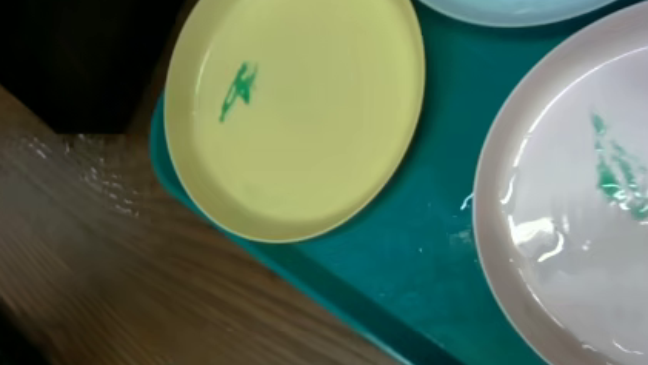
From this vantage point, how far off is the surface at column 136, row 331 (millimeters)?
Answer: 382 mm
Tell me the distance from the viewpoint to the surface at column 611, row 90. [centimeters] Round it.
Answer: 24 cm
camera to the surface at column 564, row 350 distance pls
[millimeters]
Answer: 230 mm
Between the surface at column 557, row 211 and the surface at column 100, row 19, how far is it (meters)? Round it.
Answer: 0.38 m
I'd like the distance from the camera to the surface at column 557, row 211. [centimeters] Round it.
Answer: 24 cm
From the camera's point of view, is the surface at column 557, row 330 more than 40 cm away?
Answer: No
